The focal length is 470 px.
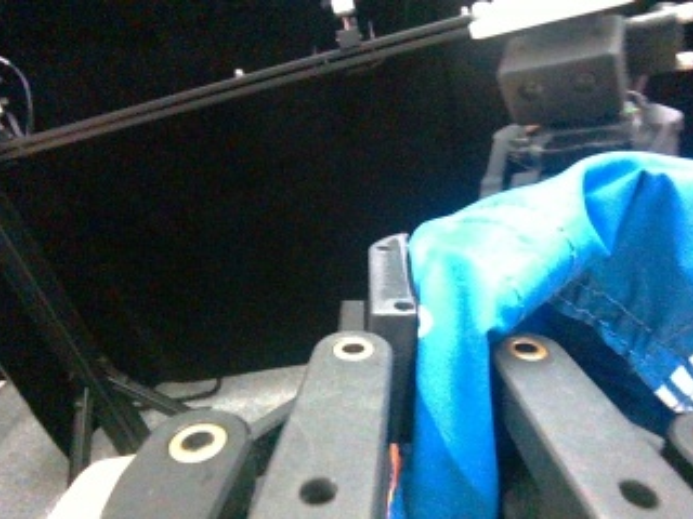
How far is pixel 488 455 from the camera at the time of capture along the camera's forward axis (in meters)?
0.072

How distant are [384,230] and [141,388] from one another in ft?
2.915

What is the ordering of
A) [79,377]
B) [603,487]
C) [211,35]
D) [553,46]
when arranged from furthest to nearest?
[79,377]
[211,35]
[553,46]
[603,487]

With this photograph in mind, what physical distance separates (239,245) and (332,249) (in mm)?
258

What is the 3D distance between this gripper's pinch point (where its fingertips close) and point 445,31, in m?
0.948

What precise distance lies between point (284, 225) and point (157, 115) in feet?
1.310

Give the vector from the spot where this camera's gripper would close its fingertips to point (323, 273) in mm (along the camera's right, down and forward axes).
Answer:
(-77, 31, 1196)

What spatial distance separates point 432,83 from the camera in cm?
104.9

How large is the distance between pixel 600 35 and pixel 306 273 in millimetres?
1180

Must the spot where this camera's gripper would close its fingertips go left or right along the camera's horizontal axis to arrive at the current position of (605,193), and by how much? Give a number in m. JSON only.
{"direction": "right", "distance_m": 0.035}

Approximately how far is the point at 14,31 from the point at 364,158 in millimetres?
861

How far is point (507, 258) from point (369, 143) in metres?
1.088

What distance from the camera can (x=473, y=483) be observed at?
0.232 ft

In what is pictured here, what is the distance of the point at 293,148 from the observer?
116.3cm

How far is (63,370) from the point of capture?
55.07 inches

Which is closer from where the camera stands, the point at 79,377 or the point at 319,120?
the point at 319,120

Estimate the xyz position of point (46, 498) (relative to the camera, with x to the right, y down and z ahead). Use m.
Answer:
(-0.934, 0.746, 1.498)

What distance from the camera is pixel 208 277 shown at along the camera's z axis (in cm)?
136.1

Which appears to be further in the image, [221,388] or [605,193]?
[221,388]

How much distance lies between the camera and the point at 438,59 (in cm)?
102.5

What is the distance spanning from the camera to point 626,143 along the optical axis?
172 mm

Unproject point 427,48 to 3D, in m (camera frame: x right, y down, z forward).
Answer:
(0.175, -0.456, 1.005)

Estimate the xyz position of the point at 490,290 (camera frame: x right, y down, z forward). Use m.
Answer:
(0.024, 0.005, 0.077)

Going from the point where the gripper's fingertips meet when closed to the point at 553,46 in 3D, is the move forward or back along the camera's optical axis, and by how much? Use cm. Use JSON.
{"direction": "forward", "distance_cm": 5.6}

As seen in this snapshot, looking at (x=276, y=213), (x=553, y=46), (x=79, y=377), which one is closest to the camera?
(x=553, y=46)

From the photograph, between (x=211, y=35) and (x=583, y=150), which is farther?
(x=211, y=35)

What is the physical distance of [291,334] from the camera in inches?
55.52
